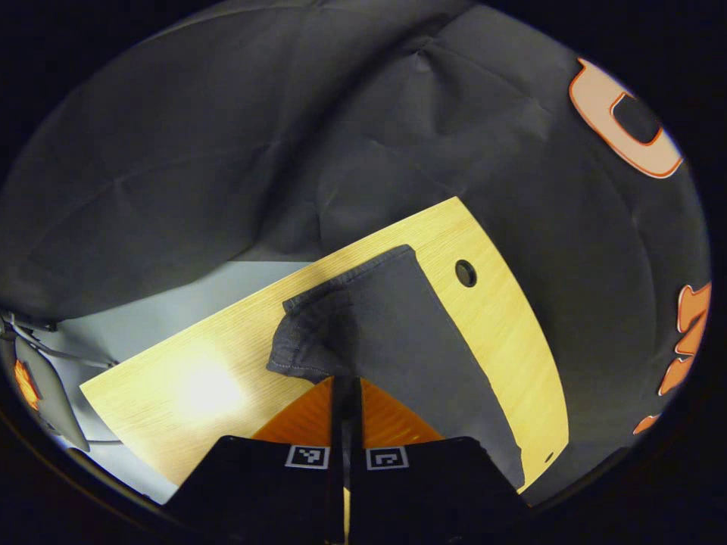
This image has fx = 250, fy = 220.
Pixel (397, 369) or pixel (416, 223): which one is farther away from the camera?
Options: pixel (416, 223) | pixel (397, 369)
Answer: pixel (416, 223)
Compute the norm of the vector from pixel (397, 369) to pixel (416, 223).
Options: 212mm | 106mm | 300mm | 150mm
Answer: 300mm
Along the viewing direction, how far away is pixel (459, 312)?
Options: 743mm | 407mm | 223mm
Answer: 407mm
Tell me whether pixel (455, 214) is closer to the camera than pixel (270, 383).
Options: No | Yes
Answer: No
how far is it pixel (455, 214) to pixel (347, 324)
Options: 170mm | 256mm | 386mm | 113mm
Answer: 386mm
